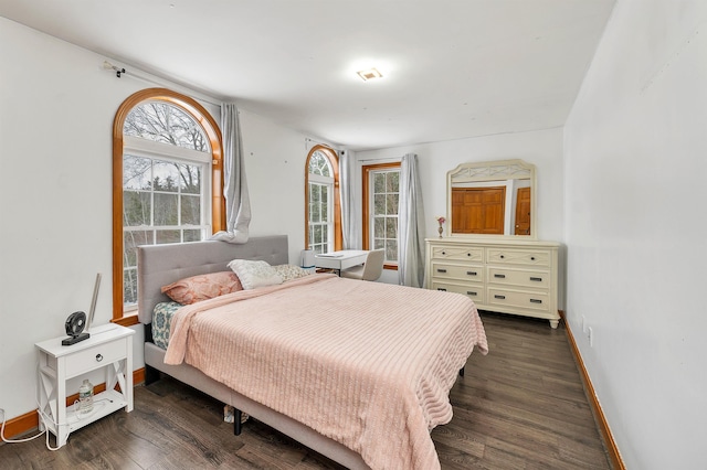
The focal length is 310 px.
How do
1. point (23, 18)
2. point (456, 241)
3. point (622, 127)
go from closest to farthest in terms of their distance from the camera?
point (622, 127) → point (23, 18) → point (456, 241)

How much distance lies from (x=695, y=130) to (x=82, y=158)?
3.24 m

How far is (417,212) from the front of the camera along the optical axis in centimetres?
491

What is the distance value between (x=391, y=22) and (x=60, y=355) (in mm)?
2829

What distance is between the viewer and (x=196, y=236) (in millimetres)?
3199

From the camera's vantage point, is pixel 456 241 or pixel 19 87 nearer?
pixel 19 87

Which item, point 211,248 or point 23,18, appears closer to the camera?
point 23,18

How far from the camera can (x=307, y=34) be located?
6.77ft

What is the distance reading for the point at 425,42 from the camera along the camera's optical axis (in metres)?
2.15

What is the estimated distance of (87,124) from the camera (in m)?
2.25

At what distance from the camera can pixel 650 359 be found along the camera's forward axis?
1210mm

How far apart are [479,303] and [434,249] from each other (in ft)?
3.13

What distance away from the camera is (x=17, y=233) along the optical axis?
1.94 metres

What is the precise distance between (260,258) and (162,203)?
1.11m

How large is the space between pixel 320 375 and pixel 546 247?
11.4 feet

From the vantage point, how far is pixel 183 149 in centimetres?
295

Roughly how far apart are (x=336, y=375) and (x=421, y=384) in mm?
389

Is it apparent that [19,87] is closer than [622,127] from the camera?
No

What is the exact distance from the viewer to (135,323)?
2518 millimetres

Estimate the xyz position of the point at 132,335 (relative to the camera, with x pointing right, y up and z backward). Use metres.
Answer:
(-1.54, -0.70, -2.16)

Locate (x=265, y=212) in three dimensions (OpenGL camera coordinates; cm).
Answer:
(-106, 27, -375)

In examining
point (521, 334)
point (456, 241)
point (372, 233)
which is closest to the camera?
point (521, 334)

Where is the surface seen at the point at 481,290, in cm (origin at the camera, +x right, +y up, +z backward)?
(173, -76, -421)
